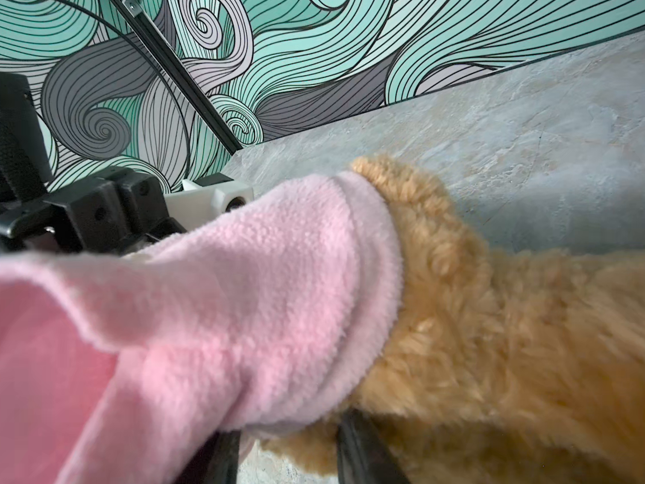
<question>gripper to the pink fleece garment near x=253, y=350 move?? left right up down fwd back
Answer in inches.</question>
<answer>0.3 in to the left, 1.3 in up and 0.5 in back.</answer>
